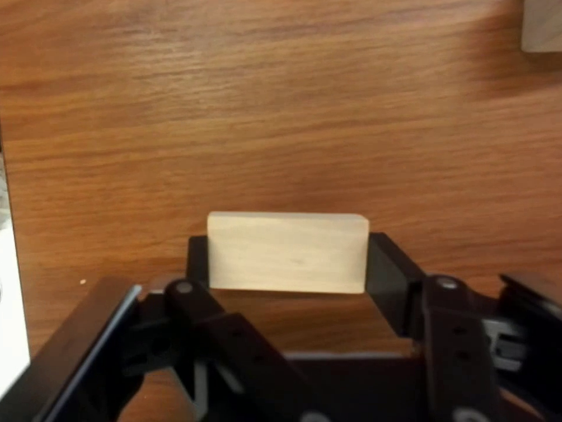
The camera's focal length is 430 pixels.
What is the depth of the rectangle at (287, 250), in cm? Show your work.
True size ≈ 3.2 cm
Endpoints: (287, 291), (288, 213)
Size in pixels = √((288 - 287)² + (291 - 213)²) = 78 px
Depth = focal length · true size / size in pixels = 430 · 3.2 / 78 = 17.6 cm
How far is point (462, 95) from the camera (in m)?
0.179
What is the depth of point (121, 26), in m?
0.200
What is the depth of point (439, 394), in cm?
7.4
